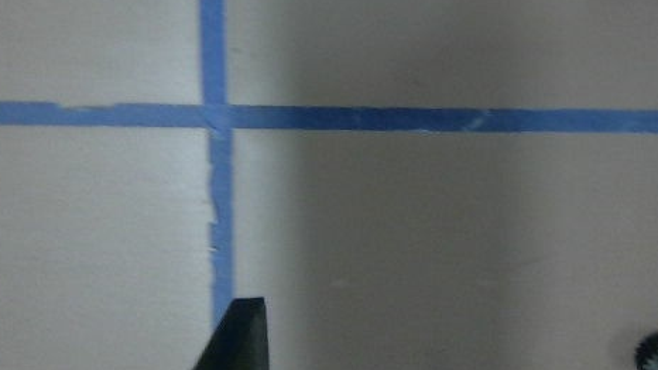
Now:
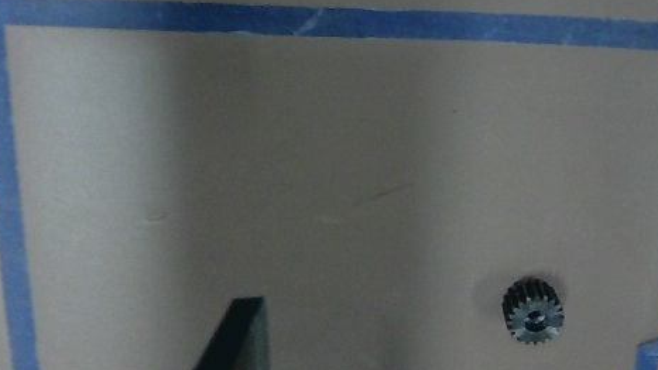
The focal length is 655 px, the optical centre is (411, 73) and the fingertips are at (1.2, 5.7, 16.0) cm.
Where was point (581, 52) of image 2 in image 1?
out of view
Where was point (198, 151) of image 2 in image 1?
[380, 228]
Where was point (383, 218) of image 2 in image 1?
[532, 281]
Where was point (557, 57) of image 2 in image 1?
out of view
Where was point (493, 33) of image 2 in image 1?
[629, 125]
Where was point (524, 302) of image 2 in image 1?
[657, 354]
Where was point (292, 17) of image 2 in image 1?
[463, 117]
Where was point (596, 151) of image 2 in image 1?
out of view
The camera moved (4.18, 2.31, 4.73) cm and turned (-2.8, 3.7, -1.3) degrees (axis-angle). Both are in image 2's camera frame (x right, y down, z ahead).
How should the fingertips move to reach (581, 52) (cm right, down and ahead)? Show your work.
Match in image 1: out of view, so can't triangulate
Depth ≈ 22.3 cm
Right of the camera = (x - centre x) * depth / focal length = (581 - 411) * 22.3 / 655 = 5.8 cm
Down from the camera = (y - centre y) * depth / focal length = (52 - 73) * 22.3 / 655 = -0.7 cm
Offset = (right, down, depth) - fingertips = (5.8, -0.7, 22.3) - (1.2, 5.7, 16.0) = (4.6, -6.4, 6.3) cm
Between the fingers? no
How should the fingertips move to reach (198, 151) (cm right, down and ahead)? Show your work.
Match in image 1: (380, 228)
Lens distortion: small
Without the rotation = (380, 228) rotated by (2.8, -3.7, 1.3) degrees = (335, 194)
Disparity in x = 335 - 198 = 137 px
Pixels from centre = 335 - 411 = -76 px
Depth = (focal length * move right - pixels from centre * move ahead) / disparity = (655 * 4.18 - (-76) * 4.73) / 137 = (2737.9 - (-359.48)) / 137 = 3097.38 / 137 = 22.6 cm
Right of the camera = (x - centre x) * depth / focal length = (198 - 411) * 22.6 / 655 = -7.3 cm
Down from the camera = (y - centre y) * depth / focal length = (151 - 73) * 22.6 / 655 = 2.7 cm
Offset = (right, down, depth) - fingertips = (-7.3, 2.7, 22.6) - (1.2, 5.7, 16.0) = (-8.5, -3.0, 6.6) cm
Between the fingers? no
